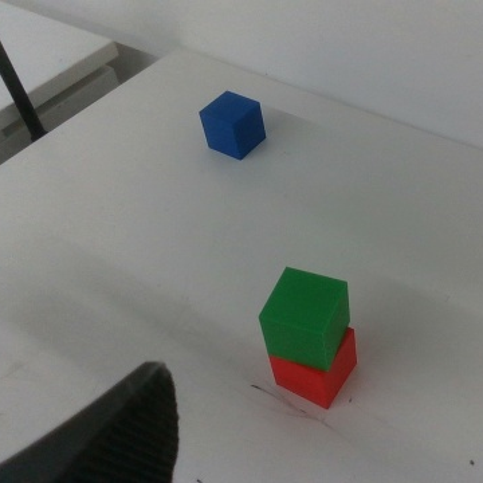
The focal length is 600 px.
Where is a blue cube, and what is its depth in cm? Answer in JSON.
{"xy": [231, 116], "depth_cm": 68.6}
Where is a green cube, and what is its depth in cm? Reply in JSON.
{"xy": [306, 309], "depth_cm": 42.0}
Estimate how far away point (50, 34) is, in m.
0.97
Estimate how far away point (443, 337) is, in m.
0.52
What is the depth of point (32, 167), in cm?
73.7
